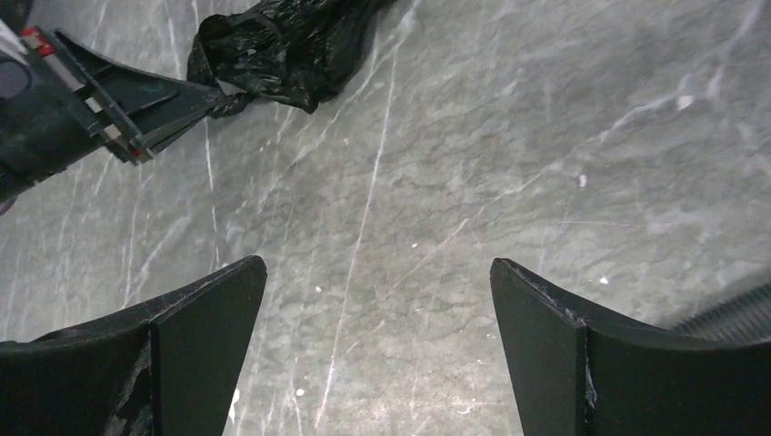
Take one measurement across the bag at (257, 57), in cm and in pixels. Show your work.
Actual size ≈ 15.7 cm
Edges: (188, 61), (365, 52)
Apparent size = √((365 − 188)² + (61 − 52)²) = 177 px
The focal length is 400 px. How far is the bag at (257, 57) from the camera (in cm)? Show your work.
Distance = focal length × actual size ÷ apparent size = 400 × 15.7 ÷ 177 = 35.5 cm
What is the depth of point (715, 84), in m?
0.24
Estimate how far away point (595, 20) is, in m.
0.27
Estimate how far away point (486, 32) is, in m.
0.29
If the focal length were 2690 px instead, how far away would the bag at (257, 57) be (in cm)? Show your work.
Distance = focal length × actual size ÷ apparent size = 2690 × 15.7 ÷ 177 = 238.6 cm
